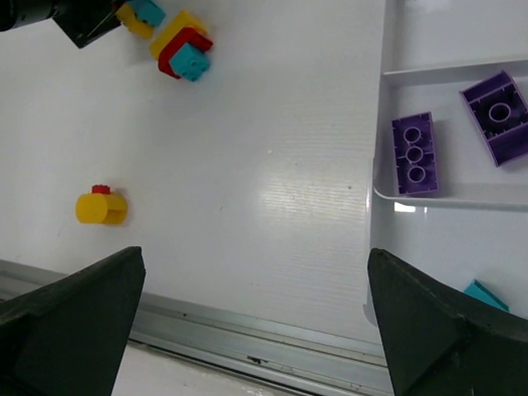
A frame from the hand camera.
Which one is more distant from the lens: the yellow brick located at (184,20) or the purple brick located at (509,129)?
yellow brick
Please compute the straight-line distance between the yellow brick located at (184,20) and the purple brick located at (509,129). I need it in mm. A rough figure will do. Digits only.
346
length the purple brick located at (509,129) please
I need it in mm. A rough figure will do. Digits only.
62
